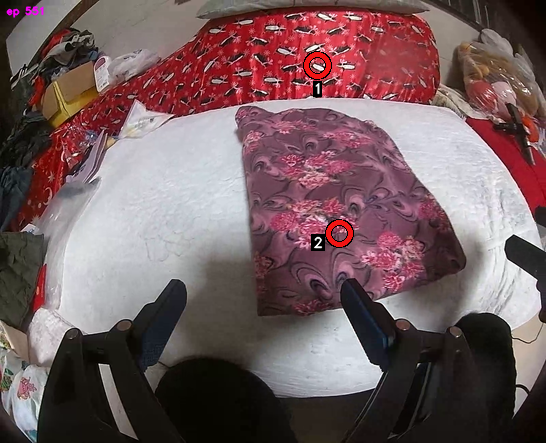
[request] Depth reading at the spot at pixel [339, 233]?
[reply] 17.6 cm
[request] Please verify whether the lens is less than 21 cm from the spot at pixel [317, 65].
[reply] no
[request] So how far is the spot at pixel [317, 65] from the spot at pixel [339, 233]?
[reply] 54.8 cm
